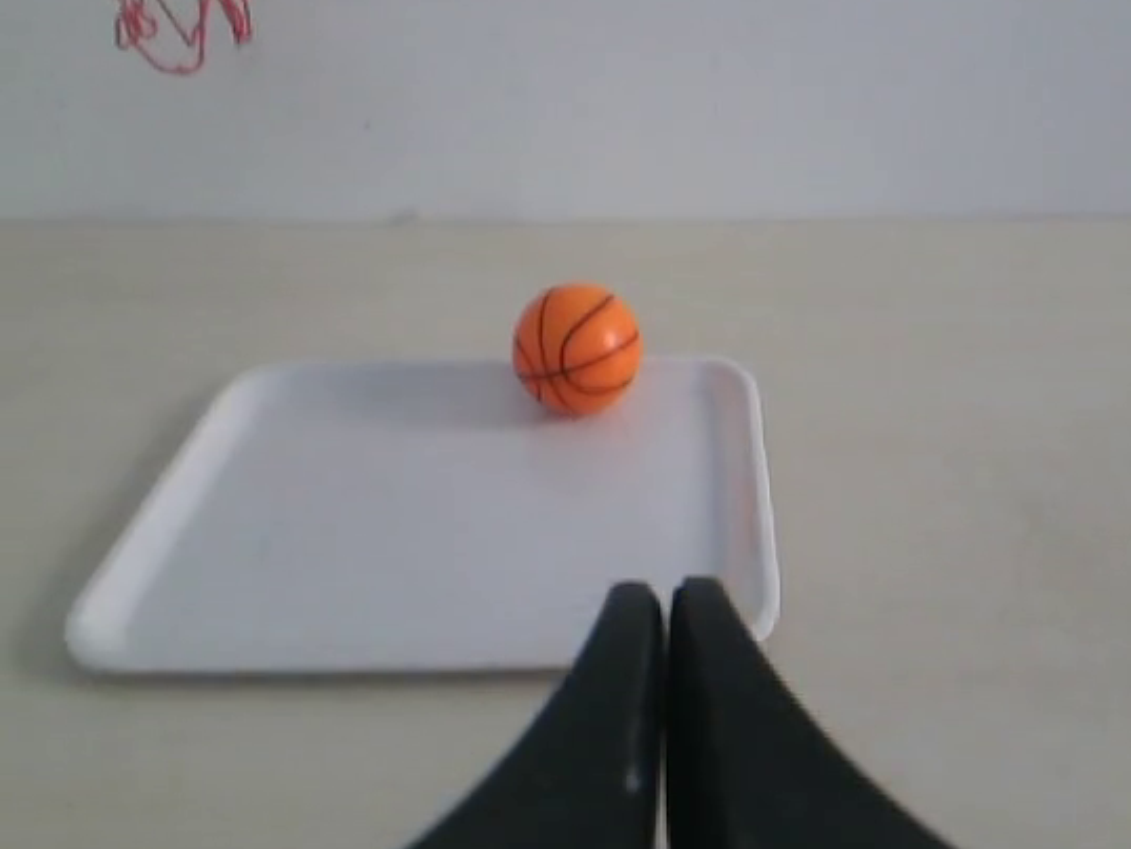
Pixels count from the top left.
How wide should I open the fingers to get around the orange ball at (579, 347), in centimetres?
5.9 centimetres
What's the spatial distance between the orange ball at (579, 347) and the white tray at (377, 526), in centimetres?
11.3 centimetres
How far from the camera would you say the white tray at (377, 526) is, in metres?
0.431 metres
